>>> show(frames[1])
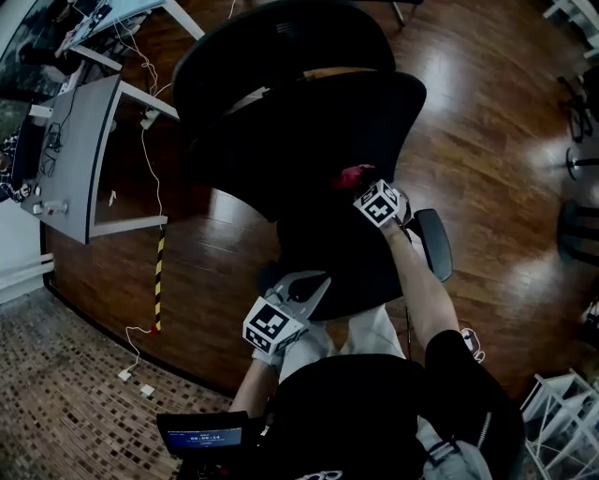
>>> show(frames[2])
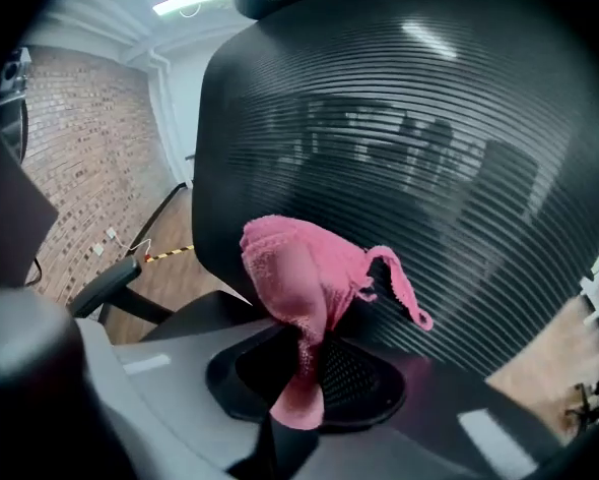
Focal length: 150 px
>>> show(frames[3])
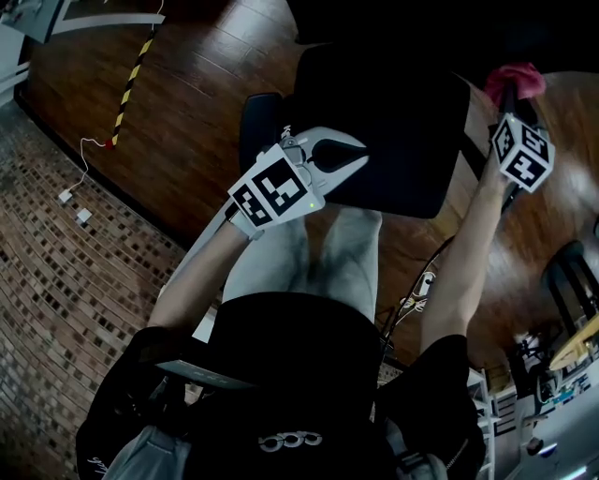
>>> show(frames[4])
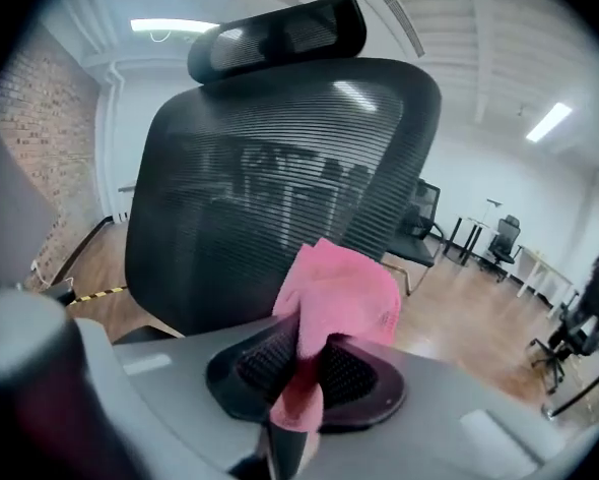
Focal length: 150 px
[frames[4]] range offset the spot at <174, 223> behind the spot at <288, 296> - 4 cm.
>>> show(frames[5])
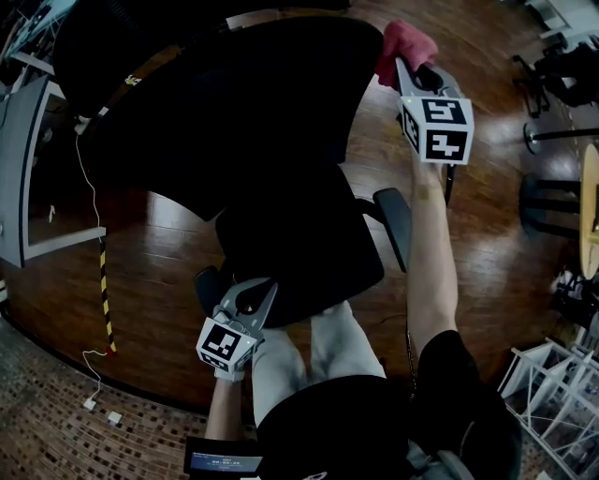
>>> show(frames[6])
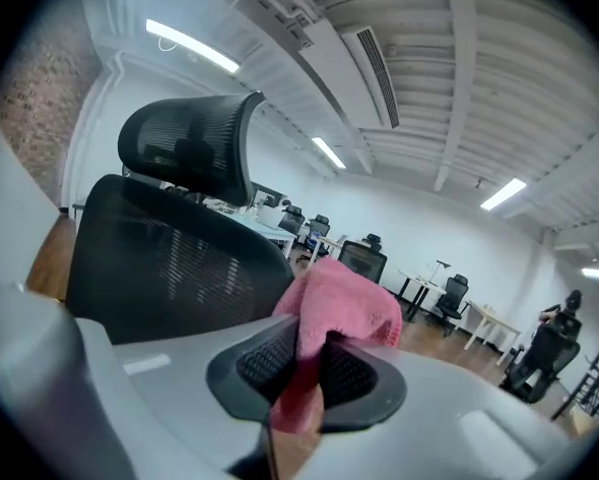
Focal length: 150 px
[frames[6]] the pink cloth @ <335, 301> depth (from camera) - 9 cm.
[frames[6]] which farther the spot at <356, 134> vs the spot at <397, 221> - The spot at <397, 221>.
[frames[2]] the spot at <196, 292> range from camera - 92 cm.
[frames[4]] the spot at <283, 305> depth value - 11 cm.
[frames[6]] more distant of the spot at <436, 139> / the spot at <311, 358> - The spot at <436, 139>.
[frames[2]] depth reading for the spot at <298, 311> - 9 cm.
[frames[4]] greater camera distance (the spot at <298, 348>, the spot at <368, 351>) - The spot at <298, 348>.
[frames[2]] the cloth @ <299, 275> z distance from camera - 10 cm.
